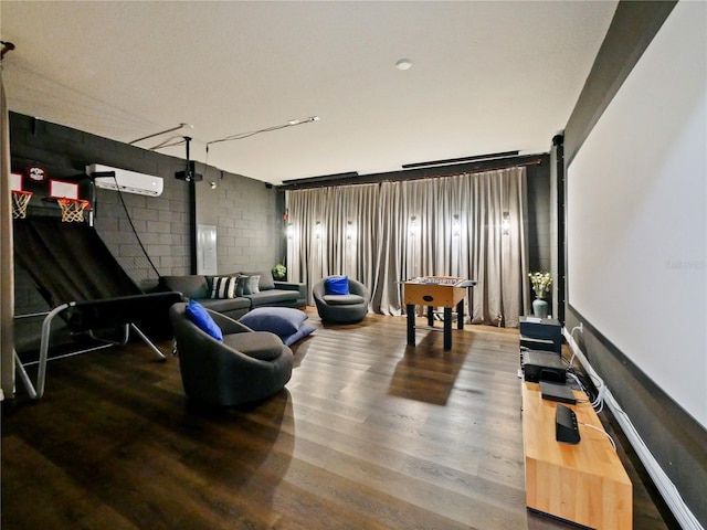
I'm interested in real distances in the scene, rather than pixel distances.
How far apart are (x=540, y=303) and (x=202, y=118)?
5104 mm

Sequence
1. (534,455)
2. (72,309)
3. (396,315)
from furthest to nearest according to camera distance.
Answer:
(396,315) > (72,309) > (534,455)

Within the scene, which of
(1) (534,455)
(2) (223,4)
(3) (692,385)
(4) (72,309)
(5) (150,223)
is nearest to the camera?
(3) (692,385)

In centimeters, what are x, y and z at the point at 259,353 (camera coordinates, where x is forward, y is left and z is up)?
(249, 77, -73)

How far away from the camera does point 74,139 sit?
3.87 metres

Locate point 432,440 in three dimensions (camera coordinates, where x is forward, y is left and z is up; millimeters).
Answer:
(1966, -511, -1132)

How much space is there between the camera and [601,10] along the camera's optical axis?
6.41 ft

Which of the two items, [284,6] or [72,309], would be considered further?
[72,309]

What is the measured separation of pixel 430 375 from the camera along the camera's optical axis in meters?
2.96

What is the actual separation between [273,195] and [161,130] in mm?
3253

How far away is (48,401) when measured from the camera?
8.06 feet

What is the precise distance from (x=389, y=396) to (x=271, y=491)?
124 cm

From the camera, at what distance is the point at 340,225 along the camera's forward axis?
644 cm

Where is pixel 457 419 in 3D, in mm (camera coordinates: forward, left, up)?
(2203, -756, -1117)

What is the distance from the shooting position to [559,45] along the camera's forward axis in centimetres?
230

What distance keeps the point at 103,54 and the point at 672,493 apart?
4.45m

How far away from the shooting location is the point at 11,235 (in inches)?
100

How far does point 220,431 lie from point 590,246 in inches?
123

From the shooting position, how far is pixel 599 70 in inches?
92.9

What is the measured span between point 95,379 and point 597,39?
16.8 feet

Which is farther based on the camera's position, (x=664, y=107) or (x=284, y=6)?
(x=284, y=6)

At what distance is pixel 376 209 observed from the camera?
6121 mm

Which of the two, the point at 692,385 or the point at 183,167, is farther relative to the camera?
the point at 183,167
